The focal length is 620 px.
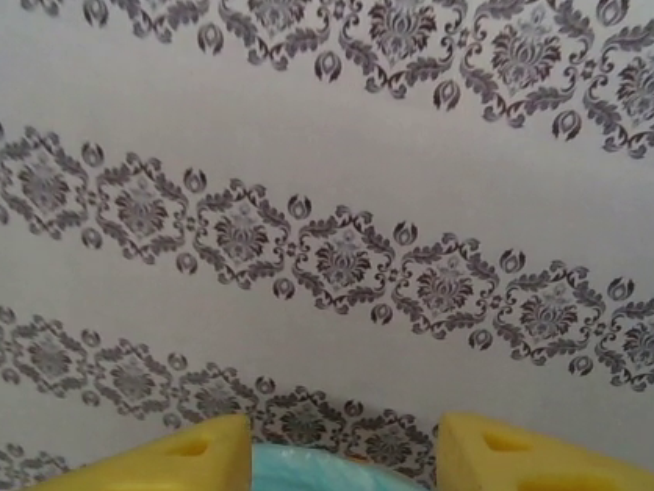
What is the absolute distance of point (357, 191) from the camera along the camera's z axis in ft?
1.072

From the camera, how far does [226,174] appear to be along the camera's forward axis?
334 millimetres

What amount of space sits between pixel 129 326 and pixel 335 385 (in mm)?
138

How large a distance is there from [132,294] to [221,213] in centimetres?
8.8

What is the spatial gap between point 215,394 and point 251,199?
15.1 cm

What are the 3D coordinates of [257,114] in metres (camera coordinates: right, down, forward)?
(-0.036, -0.067, 0.314)

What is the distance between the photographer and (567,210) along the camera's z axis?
12.28 inches

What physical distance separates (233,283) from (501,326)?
15.8 centimetres

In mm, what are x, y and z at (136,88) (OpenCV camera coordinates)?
(-99, -82, 318)

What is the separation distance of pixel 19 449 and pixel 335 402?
0.850 ft

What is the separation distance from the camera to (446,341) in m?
0.365

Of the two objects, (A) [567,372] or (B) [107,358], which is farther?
(B) [107,358]

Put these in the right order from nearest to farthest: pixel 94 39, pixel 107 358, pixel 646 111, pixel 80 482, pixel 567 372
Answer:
1. pixel 80 482
2. pixel 646 111
3. pixel 94 39
4. pixel 567 372
5. pixel 107 358

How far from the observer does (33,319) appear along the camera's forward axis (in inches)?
16.19

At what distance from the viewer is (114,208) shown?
0.357 m

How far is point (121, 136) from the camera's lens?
1.094 feet

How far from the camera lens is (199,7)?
11.48 inches

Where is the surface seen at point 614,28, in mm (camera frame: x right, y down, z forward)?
(128, -96, 266)

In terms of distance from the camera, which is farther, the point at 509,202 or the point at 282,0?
the point at 509,202

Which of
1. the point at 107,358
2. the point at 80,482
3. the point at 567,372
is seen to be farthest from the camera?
the point at 107,358

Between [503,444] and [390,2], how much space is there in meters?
0.239

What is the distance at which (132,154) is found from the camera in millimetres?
338

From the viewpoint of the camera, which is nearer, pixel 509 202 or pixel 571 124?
pixel 571 124
